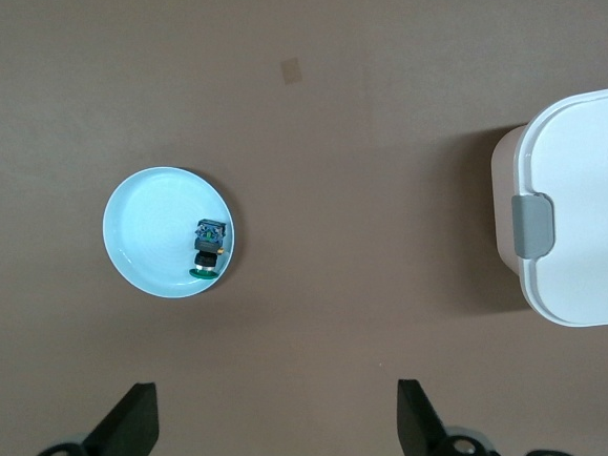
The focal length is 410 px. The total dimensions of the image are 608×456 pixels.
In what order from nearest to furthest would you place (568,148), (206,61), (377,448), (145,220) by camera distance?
(568,148) → (206,61) → (145,220) → (377,448)

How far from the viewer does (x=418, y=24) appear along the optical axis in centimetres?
51.4

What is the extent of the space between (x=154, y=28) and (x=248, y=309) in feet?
1.311

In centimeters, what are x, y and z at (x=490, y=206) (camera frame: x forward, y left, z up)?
(54.9, -25.3, 2.9)

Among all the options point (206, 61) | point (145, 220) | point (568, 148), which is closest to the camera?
point (568, 148)

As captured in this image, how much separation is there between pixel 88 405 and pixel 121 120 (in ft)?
1.456

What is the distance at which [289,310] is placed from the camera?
59.1 cm

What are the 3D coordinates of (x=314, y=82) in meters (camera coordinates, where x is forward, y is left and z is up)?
(0.533, -0.014, 0.190)

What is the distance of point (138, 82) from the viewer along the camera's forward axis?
544 mm

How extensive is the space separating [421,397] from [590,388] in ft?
2.046

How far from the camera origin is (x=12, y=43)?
54.4cm

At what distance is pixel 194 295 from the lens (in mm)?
594

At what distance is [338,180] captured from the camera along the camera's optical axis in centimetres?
55.4

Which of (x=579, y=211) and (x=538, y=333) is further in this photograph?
(x=538, y=333)

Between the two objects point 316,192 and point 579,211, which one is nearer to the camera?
point 579,211

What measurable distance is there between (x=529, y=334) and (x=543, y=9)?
43.2 cm

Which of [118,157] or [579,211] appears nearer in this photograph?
[579,211]

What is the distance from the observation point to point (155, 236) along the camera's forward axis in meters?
0.579

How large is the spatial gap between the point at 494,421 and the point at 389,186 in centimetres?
39.4

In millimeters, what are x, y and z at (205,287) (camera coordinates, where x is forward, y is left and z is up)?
(568, 138, -83)

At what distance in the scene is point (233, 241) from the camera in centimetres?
57.4

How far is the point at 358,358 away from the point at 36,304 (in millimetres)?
492

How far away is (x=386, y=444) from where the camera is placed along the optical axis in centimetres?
62.2
